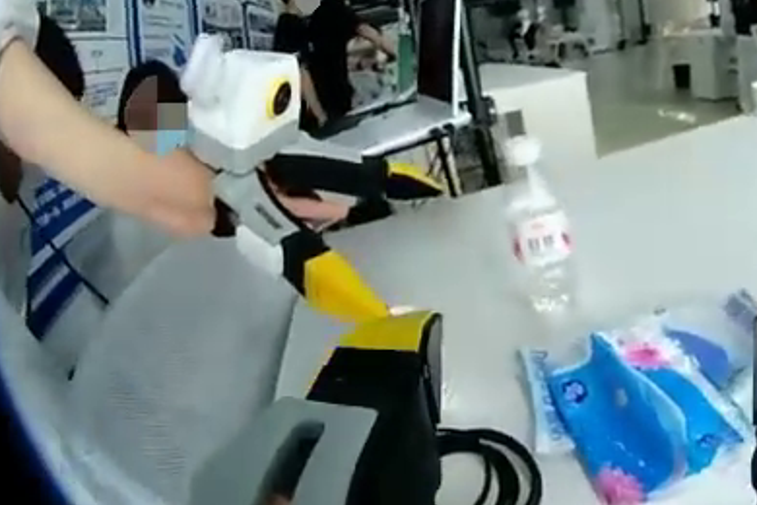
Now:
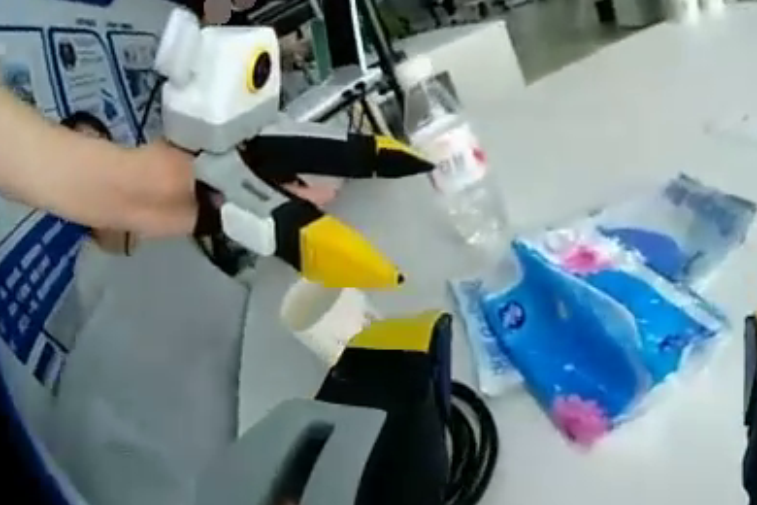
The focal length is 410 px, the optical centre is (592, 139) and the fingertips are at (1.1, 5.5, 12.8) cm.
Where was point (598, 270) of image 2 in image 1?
[658, 368]
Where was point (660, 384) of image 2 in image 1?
[696, 474]
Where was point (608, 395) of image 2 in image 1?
[647, 471]
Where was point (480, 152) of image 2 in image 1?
[567, 235]
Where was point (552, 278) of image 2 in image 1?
[617, 368]
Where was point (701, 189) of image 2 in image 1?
[756, 307]
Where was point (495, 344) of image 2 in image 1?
[554, 412]
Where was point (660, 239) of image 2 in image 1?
[714, 349]
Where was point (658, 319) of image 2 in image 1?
[702, 419]
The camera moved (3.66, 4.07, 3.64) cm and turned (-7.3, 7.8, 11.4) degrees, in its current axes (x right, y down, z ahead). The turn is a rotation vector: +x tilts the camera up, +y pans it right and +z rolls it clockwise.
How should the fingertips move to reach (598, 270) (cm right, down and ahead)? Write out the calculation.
In image 1: (658, 368)
Lens distortion: too large to triangulate
Depth by eye ≈ 26.1 cm
Right of the camera ≈ 0.4 cm
Down from the camera ≈ 8.7 cm
From the fingertips = (right, down, depth) - fingertips = (0.4, 8.7, 26.1) - (1.1, 5.5, 12.8) = (-0.7, 3.2, 13.3) cm
Is that point where the fingertips would close? no
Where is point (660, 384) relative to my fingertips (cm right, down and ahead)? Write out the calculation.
In image 1: (696, 474)
Lens distortion: too large to triangulate
Depth by eye ≈ 16.6 cm
Right of the camera ≈ 3.2 cm
Down from the camera ≈ 11.5 cm
From the fingertips = (right, down, depth) - fingertips = (3.2, 11.5, 16.6) - (1.1, 5.5, 12.8) = (2.1, 6.0, 3.8) cm
Is that point where the fingertips would close? no
